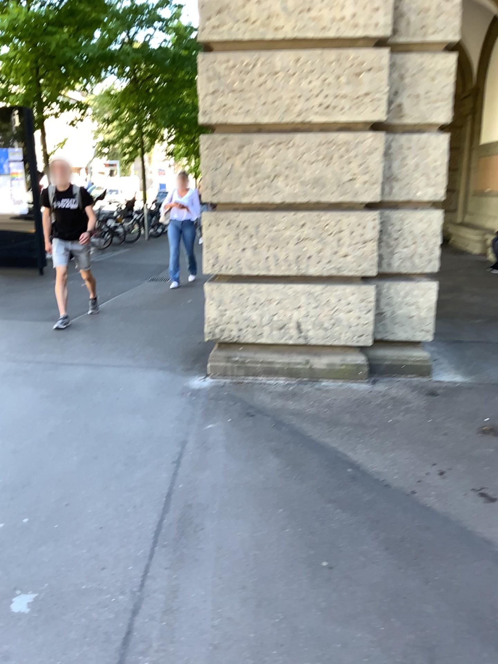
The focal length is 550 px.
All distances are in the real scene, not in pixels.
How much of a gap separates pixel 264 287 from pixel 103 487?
1.89 meters

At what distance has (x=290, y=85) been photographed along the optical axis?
362cm

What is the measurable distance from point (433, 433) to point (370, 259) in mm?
1286

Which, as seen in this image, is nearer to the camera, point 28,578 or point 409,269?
point 28,578

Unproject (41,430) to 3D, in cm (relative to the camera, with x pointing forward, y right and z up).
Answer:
(324, -122, -59)

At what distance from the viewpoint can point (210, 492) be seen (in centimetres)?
261

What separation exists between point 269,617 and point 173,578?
1.31ft

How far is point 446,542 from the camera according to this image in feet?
7.45

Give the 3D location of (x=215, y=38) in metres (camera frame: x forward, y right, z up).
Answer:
(3.58, -0.23, 1.89)

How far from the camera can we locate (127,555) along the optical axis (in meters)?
2.17

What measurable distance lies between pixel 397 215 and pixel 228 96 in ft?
4.66

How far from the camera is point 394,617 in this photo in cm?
186

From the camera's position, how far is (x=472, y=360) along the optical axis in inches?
179

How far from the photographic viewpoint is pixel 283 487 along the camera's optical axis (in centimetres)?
266

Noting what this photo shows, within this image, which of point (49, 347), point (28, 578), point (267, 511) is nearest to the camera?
point (28, 578)

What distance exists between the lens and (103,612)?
6.16ft

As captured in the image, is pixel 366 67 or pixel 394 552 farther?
pixel 366 67

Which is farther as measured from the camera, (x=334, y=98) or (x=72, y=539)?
(x=334, y=98)

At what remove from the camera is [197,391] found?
394 centimetres

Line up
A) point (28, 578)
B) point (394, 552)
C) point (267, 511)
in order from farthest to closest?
point (267, 511)
point (394, 552)
point (28, 578)

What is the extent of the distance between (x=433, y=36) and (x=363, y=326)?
1.99 meters

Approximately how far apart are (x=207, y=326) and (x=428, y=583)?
2493mm

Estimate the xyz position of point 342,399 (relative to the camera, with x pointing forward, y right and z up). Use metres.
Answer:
(3.80, 0.64, -0.48)
